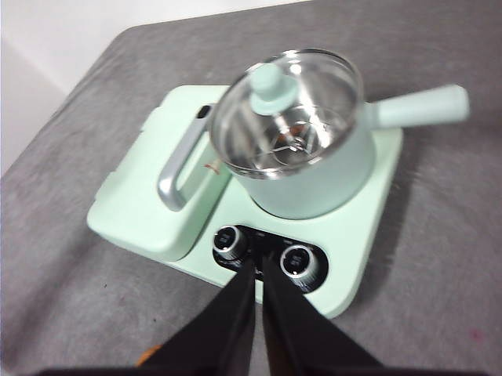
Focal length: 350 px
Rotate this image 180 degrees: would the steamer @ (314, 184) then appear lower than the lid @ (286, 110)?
no
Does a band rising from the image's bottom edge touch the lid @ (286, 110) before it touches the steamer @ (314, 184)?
no
